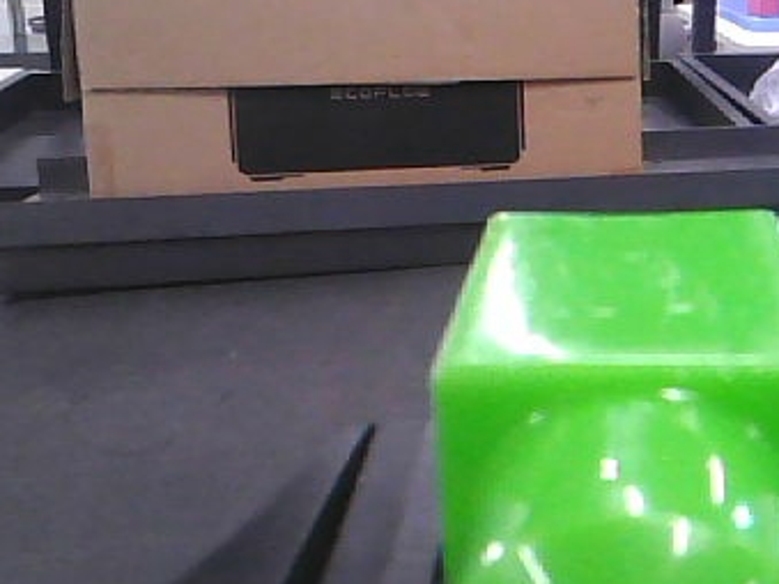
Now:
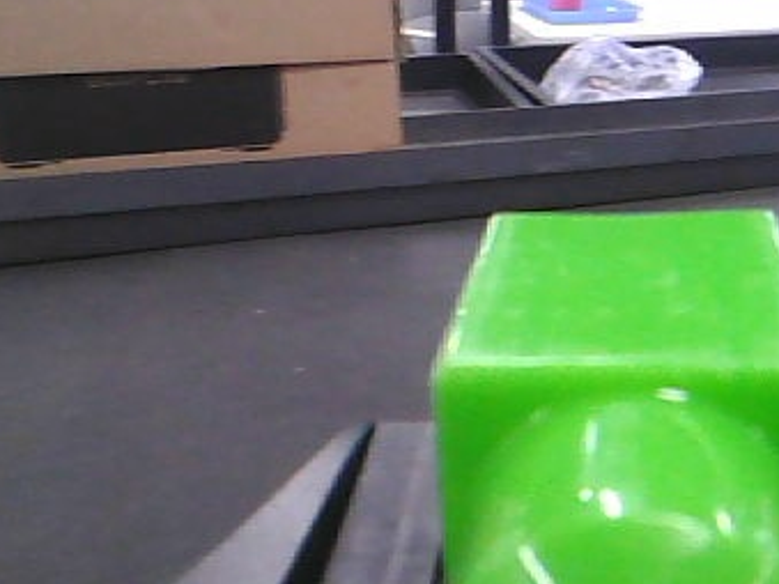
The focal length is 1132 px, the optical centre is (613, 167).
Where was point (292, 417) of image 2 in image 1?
hidden
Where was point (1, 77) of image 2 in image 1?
[246, 86]
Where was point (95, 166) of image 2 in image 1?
[335, 180]
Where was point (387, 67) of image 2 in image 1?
[631, 85]
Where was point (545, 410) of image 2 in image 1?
moved
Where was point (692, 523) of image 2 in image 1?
moved
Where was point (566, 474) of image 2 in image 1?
moved
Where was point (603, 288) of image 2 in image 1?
moved
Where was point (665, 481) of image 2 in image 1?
moved
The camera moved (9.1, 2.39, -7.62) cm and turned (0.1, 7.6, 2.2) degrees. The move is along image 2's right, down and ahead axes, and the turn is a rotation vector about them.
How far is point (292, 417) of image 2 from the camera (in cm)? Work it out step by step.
Same point in image 1: hidden, so can't triangulate
Depth by eye ≈ 72.7 cm
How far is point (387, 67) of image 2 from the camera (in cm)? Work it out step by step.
Same point in image 1: (631, 85)
Lens distortion: small
Corrected for the turn = (631, 85) rotated by (-0.1, -7.6, -2.2) degrees = (477, 89)
Shift in x = 477 − 387 = 90 px
Pixels from centre = 477 − 613 = -136 px
Depth = (focal length × move right − pixels from centre × move ahead) ÷ shift = (1132 × 9.1 − (-136) × (-7.62)) ÷ 90 = (10301.2 − 1036.32) ÷ 90 = 9264.88 ÷ 90 = 102.9 cm
